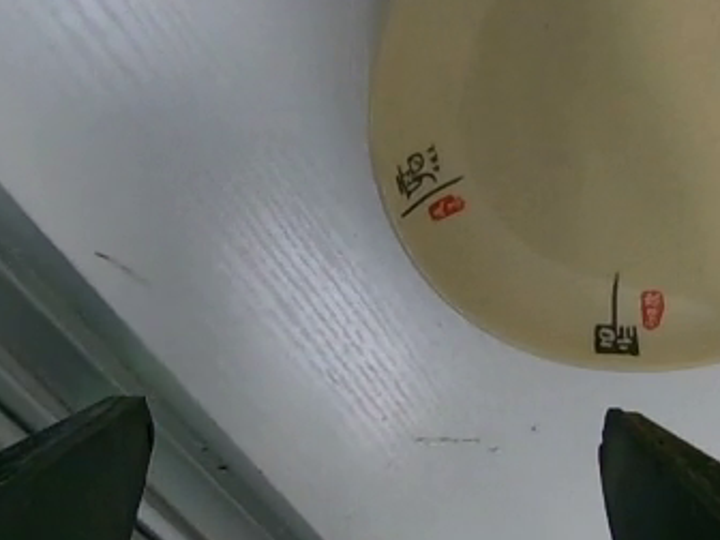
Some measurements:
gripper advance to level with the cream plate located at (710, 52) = 93 millimeters
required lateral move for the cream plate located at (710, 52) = Right
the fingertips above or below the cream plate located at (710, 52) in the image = Below
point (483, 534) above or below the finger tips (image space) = Below
